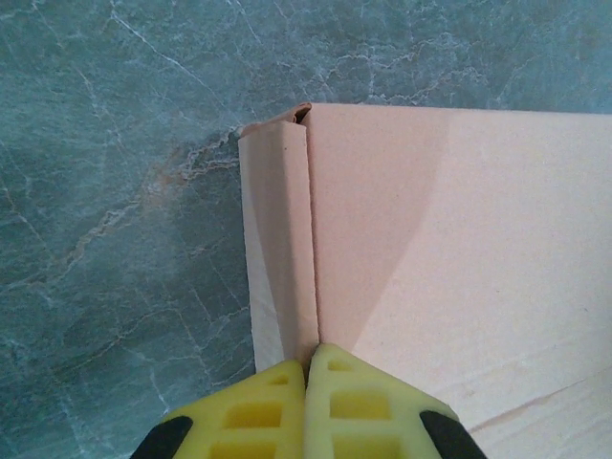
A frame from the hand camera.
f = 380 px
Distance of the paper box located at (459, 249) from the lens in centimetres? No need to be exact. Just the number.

11

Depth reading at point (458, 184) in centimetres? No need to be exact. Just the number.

10

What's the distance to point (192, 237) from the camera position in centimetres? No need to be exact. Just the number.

11

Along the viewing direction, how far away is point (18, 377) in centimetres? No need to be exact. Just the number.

9

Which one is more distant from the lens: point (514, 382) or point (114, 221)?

point (514, 382)

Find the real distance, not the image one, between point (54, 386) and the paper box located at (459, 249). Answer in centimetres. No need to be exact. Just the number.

11

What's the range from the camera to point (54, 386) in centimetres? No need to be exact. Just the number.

9

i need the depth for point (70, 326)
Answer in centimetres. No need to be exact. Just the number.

9

